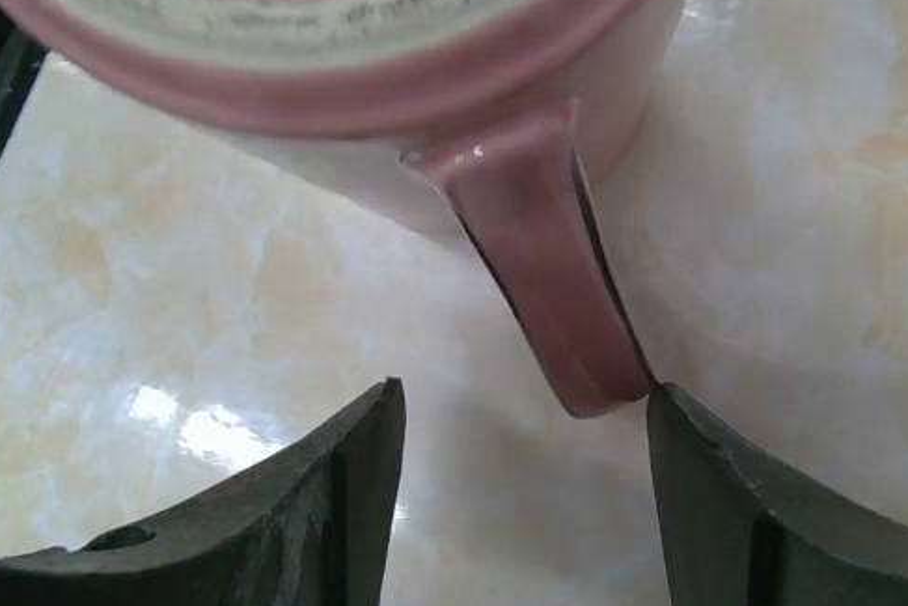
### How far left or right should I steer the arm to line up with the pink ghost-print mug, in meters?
left 0.009

